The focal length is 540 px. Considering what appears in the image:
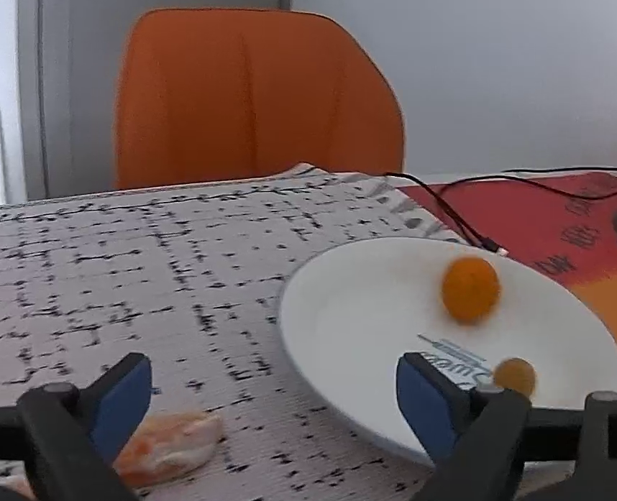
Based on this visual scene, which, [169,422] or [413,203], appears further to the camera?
[413,203]

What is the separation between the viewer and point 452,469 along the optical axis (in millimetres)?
72

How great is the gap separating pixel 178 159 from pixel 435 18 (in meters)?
0.731

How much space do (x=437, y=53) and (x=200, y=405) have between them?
1.053 m

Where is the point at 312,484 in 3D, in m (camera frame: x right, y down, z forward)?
(0.003, 0.105, 0.225)

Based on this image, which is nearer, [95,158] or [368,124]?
[368,124]

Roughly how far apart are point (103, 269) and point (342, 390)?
190 mm

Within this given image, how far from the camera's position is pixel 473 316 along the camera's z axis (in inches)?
13.17

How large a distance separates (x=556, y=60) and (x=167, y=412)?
88.8 cm

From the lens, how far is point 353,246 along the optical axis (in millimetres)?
350

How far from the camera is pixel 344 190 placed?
52.2 centimetres

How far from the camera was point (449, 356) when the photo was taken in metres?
0.312

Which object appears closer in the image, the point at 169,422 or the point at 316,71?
the point at 169,422

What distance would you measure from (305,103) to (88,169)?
102.8 cm

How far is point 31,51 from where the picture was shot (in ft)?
4.324

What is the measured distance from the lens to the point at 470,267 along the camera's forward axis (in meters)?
0.334

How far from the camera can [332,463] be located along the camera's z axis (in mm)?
238

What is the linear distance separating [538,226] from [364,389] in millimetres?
346

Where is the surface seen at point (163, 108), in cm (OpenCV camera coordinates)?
(-18.2, -17.9, 64.3)

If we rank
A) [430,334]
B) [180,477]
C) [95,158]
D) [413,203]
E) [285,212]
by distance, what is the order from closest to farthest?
[180,477]
[430,334]
[285,212]
[413,203]
[95,158]

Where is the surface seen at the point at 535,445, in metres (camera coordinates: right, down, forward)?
(0.042, 0.036, 0.088)

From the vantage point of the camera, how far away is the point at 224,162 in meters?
0.748

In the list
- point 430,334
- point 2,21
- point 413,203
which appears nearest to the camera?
point 430,334
